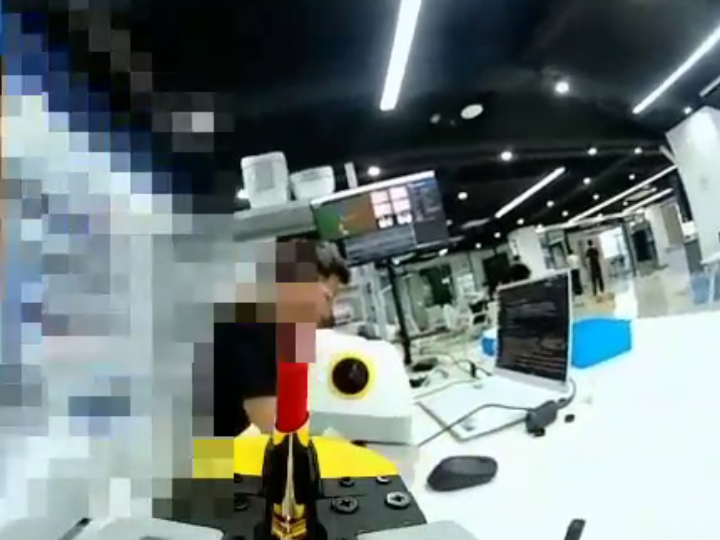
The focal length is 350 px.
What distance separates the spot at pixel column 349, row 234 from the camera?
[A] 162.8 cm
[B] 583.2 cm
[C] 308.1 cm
[A]
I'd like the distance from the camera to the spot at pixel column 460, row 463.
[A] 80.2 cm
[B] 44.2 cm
[B]
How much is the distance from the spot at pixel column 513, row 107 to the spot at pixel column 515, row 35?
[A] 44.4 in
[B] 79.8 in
[A]
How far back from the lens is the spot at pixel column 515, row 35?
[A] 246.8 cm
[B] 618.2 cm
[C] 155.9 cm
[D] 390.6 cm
[A]
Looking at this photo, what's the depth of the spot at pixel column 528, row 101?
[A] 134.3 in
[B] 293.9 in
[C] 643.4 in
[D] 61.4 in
[A]
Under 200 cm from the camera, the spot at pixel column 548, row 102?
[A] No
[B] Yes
[A]
